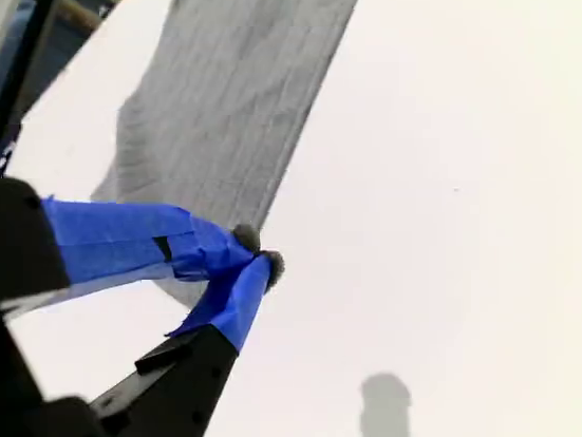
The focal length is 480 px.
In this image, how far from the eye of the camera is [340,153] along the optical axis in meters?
0.25

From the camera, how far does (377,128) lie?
0.24m

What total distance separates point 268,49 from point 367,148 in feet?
0.49

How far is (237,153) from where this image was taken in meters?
0.33

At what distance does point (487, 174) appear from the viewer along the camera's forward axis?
18.9cm

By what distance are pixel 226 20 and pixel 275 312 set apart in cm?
28.2

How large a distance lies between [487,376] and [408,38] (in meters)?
0.16

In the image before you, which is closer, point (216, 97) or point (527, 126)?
point (527, 126)

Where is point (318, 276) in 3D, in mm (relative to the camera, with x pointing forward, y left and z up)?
(237, -14, -29)

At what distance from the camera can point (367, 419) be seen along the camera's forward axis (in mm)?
197

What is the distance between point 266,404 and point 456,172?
14.1 centimetres

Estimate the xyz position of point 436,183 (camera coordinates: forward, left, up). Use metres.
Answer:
(0.204, -0.063, 0.015)

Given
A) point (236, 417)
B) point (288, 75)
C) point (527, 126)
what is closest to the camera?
point (527, 126)

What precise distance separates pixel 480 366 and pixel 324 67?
19.1 cm

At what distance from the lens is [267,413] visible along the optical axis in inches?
9.15

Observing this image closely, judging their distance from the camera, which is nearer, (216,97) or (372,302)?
(372,302)

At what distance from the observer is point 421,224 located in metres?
0.20

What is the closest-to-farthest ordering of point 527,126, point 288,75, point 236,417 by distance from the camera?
point 527,126
point 236,417
point 288,75

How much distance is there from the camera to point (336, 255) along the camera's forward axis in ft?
0.76

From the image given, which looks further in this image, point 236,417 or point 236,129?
point 236,129

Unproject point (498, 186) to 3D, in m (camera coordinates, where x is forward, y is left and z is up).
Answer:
(0.184, -0.080, 0.013)

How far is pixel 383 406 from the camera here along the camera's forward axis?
7.62 inches

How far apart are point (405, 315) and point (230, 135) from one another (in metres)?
0.20
